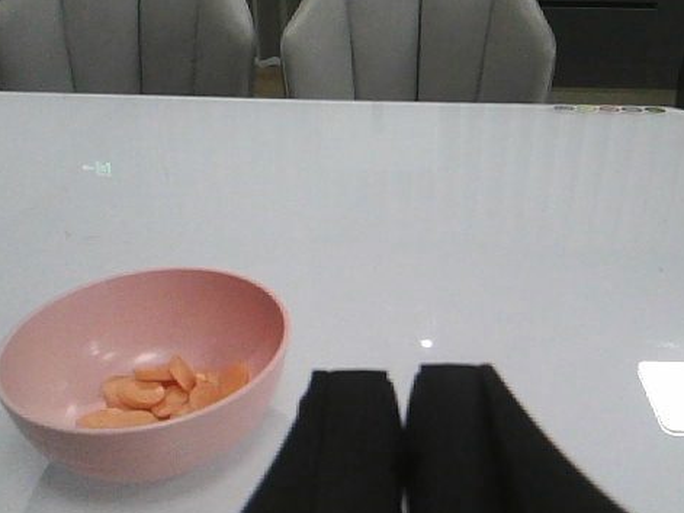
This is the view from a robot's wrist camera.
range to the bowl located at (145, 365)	0.405 meters
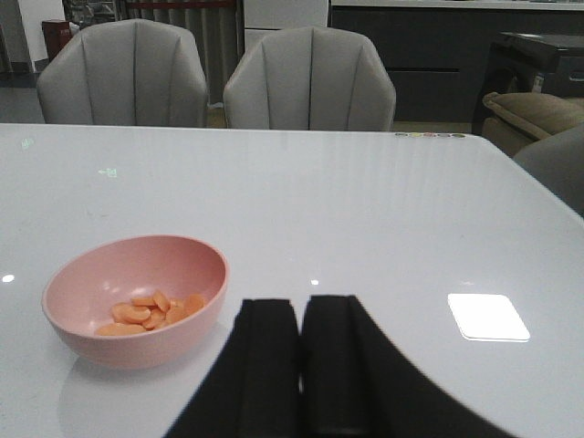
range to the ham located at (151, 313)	0.382 meters
